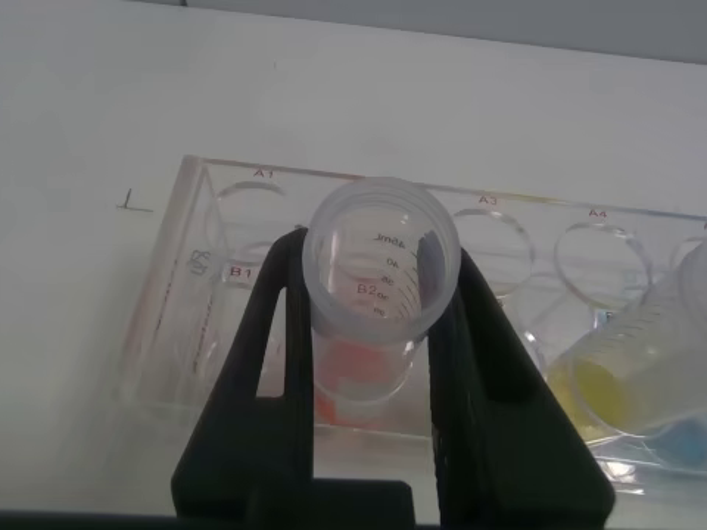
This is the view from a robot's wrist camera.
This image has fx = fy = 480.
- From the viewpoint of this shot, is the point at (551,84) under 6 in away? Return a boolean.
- False
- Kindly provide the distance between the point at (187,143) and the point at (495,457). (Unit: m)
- ~0.224 m
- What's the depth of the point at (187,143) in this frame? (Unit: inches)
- ~9.7 in
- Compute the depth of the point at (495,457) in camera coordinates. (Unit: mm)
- ~72 mm
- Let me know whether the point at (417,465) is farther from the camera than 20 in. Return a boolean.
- False
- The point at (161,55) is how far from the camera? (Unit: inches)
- ~10.8 in
